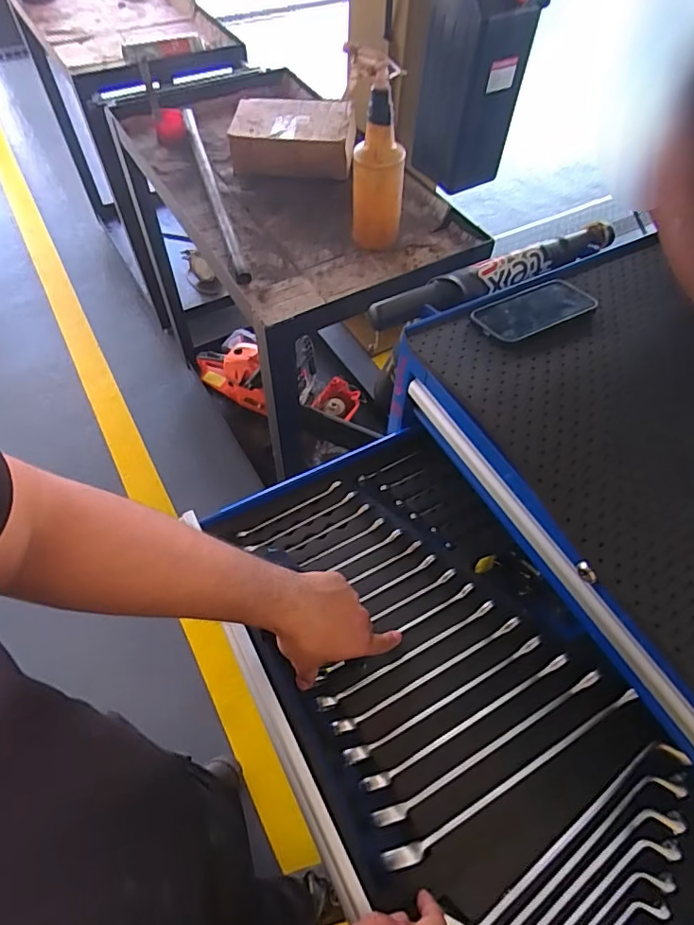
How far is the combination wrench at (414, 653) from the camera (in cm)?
57.8
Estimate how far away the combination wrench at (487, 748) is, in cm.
52.0
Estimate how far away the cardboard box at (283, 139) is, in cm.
110.6
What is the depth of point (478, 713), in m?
0.534
